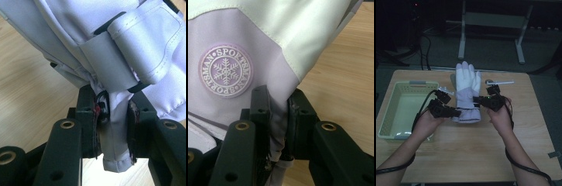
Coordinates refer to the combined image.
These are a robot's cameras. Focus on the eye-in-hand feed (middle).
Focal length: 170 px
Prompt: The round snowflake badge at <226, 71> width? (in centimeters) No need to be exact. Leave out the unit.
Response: 3

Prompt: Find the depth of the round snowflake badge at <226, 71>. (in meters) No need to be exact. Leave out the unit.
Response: 0.09

